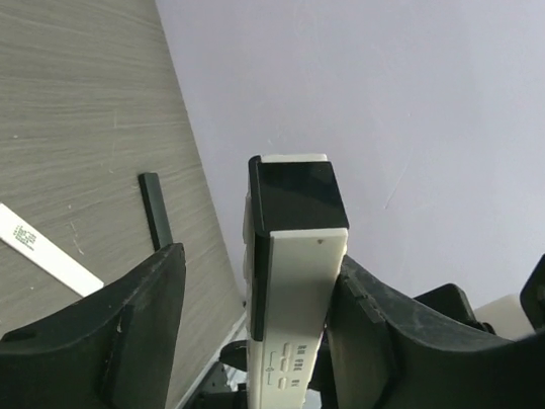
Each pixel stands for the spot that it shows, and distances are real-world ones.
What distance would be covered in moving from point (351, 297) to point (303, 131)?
0.722 m

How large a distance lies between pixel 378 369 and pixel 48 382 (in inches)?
2.10

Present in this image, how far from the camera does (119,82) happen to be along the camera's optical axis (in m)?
0.622

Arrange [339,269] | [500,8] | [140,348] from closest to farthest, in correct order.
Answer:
[140,348] < [339,269] < [500,8]

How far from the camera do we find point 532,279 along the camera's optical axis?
8.31 inches

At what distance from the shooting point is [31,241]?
1.354 ft

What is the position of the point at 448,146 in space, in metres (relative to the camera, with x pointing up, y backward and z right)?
(0.101, -0.761, 0.303)

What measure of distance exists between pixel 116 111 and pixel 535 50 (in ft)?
2.164

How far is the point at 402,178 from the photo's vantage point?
78.7cm

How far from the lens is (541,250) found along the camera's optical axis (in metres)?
0.762

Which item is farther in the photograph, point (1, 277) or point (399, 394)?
point (1, 277)

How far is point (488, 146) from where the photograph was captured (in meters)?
0.748

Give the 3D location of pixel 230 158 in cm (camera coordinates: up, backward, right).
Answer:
(8.9, -83.8, -8.2)

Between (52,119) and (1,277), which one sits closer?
(1,277)

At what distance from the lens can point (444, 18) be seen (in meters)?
0.724

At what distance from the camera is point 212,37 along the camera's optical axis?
31.72 inches

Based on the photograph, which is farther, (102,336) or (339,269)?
(339,269)

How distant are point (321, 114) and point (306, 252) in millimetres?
712

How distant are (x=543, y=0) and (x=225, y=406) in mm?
778

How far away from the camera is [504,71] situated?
2.368 ft

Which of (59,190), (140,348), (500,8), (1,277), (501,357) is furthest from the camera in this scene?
(500,8)

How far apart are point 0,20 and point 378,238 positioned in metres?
0.660

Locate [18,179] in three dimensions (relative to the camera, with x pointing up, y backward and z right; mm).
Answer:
(24, -416, -248)
